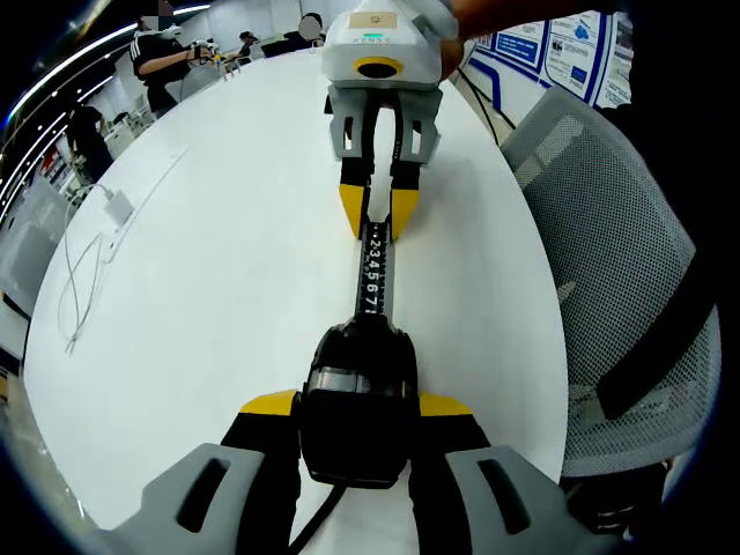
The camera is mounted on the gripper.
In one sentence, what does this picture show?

It shows a wide-angle view of two grippers extending a tape measure above a white table.

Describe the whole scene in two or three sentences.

Two grippers with yellow tips work over a white table, one holding a black tape measure and the other pulling out its numbered blade. A grey mesh chair stands to the right, and a white cable and adapter lie on the left side of the table. People and posters can be seen in the background of the room.

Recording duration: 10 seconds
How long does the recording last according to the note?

10 seconds

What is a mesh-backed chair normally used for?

It is used for sitting on.

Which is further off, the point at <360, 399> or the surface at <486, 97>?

surface at <486, 97>

